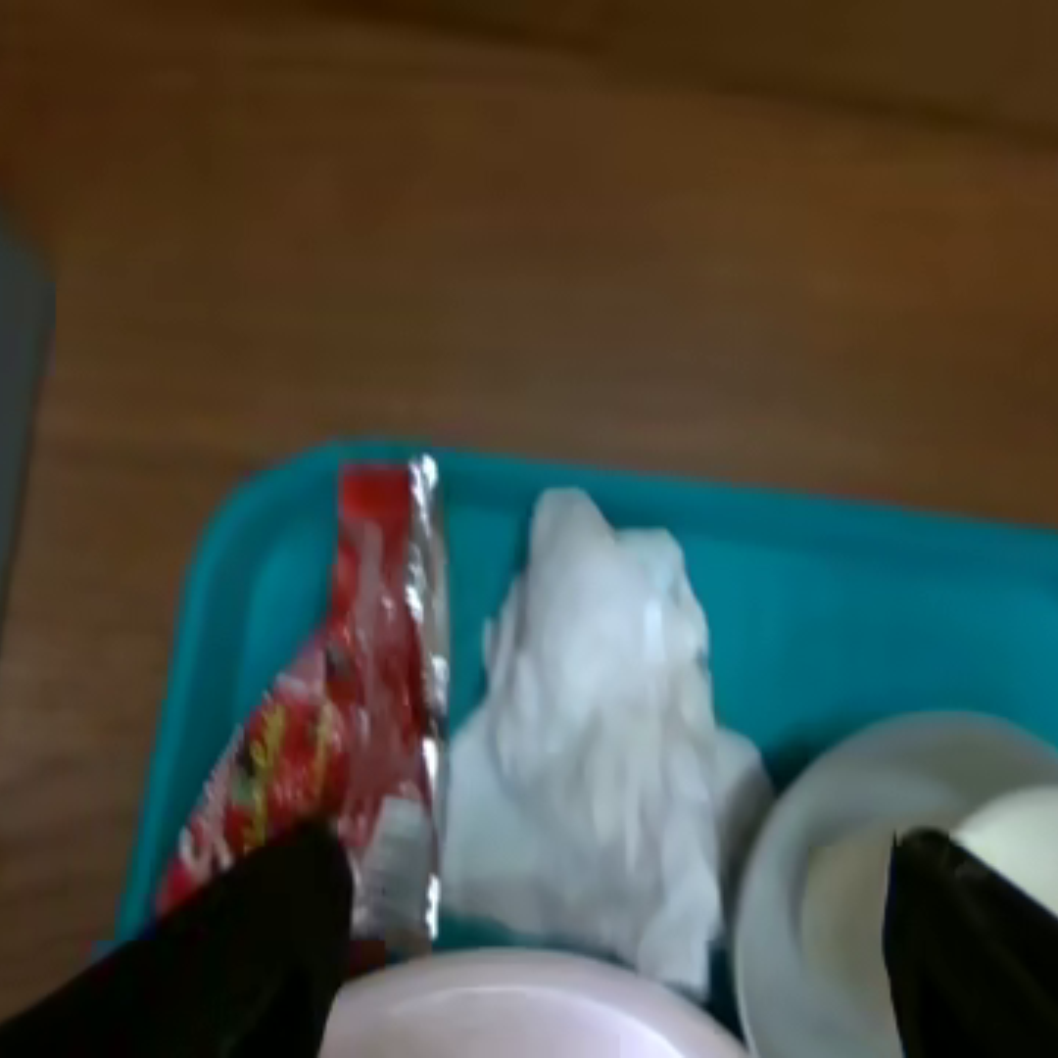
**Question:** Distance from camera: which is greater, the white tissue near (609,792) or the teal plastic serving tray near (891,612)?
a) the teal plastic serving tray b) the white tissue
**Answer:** a

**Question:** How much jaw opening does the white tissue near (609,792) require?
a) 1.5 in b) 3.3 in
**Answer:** b

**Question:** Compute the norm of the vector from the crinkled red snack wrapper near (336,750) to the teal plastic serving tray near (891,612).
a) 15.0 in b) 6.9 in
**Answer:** b

